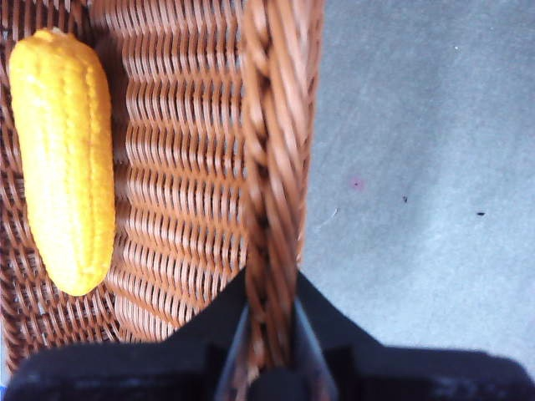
the corn at (63, 159) distance from the basket at (276, 167)	13.9 centimeters
the corn real-world length	13.6 centimeters
